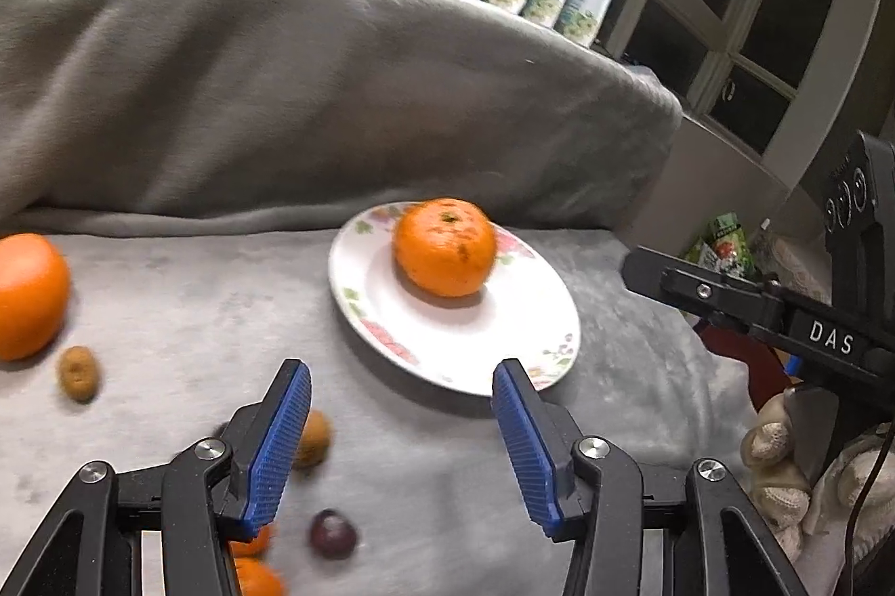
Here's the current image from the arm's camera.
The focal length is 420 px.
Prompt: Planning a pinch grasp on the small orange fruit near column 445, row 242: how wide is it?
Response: 6.9 centimeters.

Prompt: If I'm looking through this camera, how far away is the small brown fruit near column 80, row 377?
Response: 15.5 centimeters.

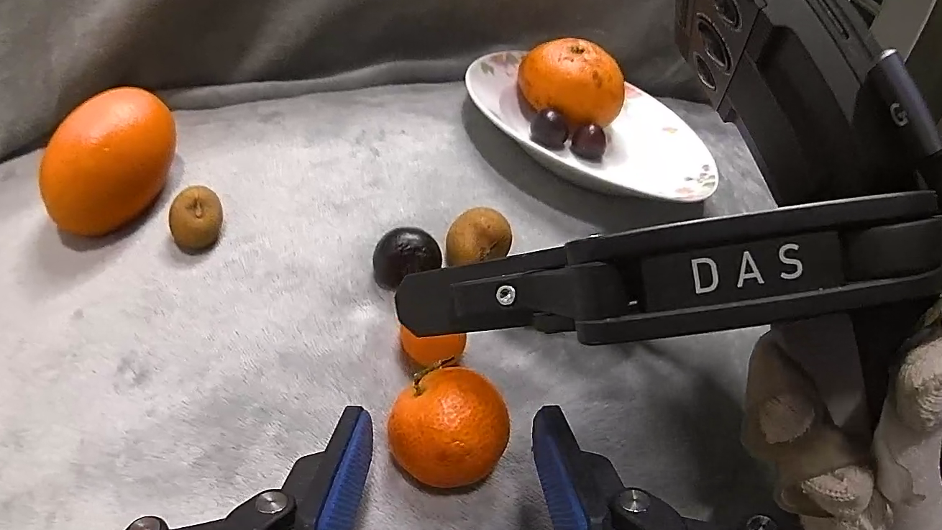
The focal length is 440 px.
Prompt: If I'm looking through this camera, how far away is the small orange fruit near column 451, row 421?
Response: 11.6 centimeters.

